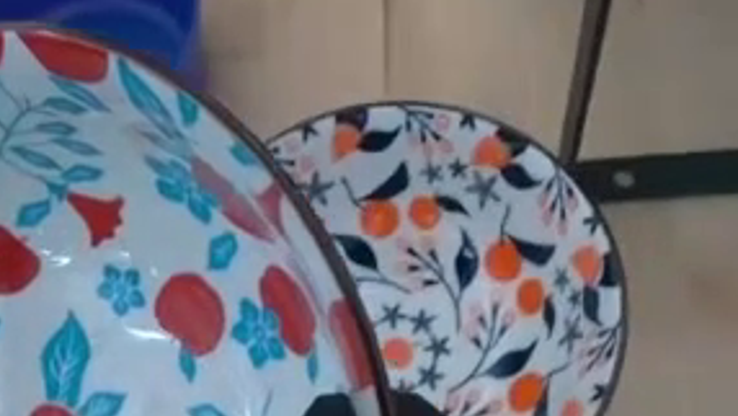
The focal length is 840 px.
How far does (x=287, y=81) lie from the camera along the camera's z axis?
31.6cm

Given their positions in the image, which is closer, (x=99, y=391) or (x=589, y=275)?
(x=99, y=391)

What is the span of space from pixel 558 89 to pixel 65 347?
8.07 inches

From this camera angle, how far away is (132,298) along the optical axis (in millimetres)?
144

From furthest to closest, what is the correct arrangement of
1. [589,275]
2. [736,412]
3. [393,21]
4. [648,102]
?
[393,21] → [648,102] → [736,412] → [589,275]

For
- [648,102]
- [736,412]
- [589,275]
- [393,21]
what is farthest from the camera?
[393,21]

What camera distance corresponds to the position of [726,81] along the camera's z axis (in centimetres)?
29.3

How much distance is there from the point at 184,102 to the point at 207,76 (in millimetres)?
218

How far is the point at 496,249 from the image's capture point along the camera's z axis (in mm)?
251

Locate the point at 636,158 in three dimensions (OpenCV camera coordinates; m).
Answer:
(0.086, -0.015, 0.283)

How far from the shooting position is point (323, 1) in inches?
13.00

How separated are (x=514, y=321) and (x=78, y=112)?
0.15m

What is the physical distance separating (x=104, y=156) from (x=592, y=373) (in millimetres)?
129

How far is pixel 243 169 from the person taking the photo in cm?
10.9

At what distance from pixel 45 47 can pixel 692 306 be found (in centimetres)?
20.9

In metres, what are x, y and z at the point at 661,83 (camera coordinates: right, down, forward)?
(0.098, -0.041, 0.296)

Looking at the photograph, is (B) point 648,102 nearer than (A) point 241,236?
No

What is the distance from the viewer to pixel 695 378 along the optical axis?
0.25m

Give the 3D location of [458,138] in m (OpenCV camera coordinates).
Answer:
(0.024, -0.019, 0.239)

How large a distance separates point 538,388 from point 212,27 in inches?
7.51

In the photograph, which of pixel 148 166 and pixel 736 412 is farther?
pixel 736 412

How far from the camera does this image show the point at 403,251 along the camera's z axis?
0.866ft

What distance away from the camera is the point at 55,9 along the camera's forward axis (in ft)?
1.11
